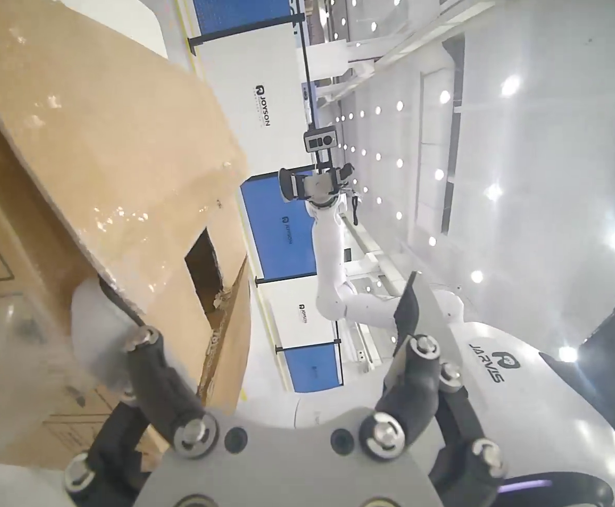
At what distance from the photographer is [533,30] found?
3455 mm

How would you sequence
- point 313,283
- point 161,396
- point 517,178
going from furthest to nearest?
point 517,178 > point 313,283 > point 161,396

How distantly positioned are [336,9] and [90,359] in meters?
7.437

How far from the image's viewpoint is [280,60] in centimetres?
243.0

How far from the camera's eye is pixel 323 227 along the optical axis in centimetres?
64.0

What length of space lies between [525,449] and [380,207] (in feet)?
25.693

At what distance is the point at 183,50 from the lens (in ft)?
7.102

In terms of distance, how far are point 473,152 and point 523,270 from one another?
2366mm

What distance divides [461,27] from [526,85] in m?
1.819

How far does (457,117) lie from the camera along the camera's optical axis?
509.3cm

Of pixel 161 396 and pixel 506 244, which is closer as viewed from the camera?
pixel 161 396

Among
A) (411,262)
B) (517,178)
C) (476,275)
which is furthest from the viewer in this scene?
(411,262)

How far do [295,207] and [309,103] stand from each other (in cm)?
113.8

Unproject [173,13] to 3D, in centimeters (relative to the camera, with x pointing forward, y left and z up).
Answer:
(200.4, 114.8, 208.3)

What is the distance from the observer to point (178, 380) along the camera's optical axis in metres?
0.068

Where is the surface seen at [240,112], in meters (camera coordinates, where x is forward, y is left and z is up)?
(2.629, 0.713, 1.495)

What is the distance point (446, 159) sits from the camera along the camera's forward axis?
5.517 metres

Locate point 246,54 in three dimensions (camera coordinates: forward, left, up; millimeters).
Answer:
(2393, 585, 1939)

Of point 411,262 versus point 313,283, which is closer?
point 313,283

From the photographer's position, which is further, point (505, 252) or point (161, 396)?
point (505, 252)

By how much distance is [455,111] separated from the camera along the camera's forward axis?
5.078 metres

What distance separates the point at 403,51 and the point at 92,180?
7.245 m

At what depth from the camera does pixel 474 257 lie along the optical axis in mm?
5255
